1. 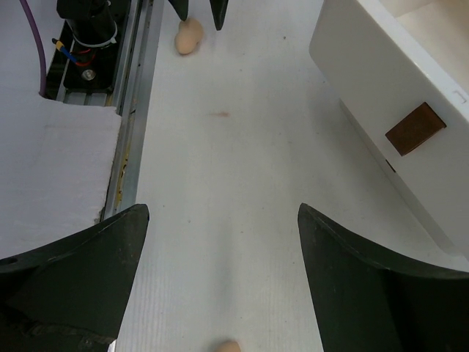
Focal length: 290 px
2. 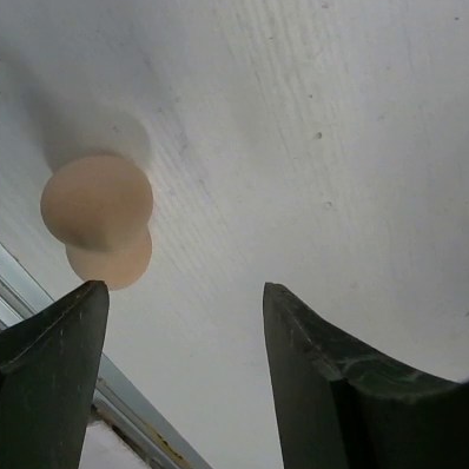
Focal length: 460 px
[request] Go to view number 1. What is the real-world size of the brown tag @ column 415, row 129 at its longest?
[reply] 3.4 cm
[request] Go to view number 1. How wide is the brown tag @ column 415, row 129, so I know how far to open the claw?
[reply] 2.0 cm
